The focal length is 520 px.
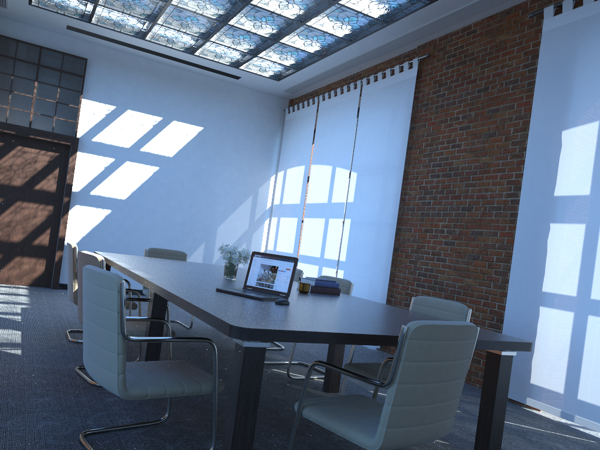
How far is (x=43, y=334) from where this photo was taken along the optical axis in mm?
5022

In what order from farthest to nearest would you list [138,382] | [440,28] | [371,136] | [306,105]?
[306,105] > [371,136] > [440,28] > [138,382]

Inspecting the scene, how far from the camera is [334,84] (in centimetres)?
865

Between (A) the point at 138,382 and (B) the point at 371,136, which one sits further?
(B) the point at 371,136

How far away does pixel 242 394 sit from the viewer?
214 centimetres

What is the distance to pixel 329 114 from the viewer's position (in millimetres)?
8479

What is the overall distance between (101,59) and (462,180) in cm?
612

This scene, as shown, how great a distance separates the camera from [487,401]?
9.53 feet

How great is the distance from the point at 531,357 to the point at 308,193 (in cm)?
489

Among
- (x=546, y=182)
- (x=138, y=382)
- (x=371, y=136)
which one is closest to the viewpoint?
(x=138, y=382)

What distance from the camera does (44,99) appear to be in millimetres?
8032

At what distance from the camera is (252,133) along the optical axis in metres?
9.75

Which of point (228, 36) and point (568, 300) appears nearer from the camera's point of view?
point (568, 300)

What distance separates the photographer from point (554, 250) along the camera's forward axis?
4.64 metres

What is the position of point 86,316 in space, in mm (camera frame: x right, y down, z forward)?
(-1079, 356, 2624)

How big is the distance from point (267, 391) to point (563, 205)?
304cm

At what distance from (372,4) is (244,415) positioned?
17.0 ft

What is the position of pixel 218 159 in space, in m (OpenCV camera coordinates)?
(-1.49, -1.57, 9.46)

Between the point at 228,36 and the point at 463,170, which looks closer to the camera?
the point at 463,170

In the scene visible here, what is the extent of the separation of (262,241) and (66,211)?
137 inches

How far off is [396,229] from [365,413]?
4452 millimetres

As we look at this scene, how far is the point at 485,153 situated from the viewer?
5.57 metres

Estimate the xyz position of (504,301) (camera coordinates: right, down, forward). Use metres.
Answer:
(2.02, 0.55, 5.13)
